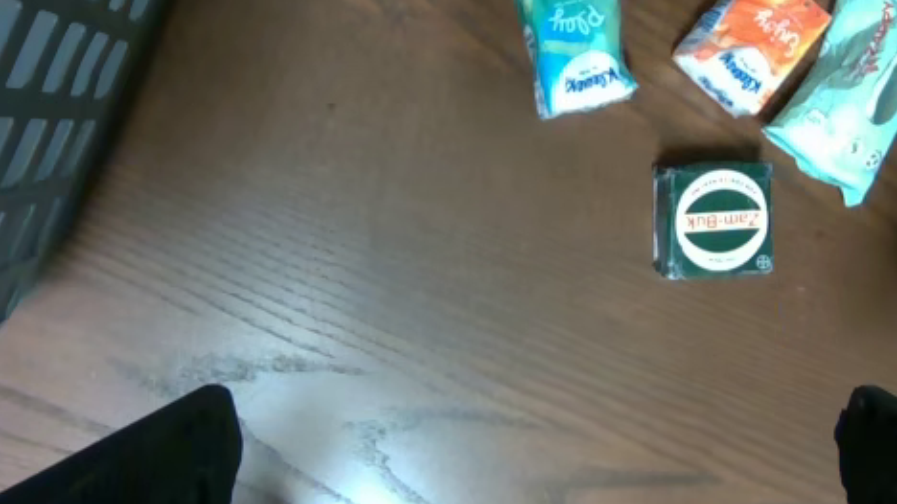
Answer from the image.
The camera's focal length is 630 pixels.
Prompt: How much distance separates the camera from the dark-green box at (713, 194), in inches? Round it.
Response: 13 in

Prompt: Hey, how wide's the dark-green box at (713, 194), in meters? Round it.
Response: 0.06 m

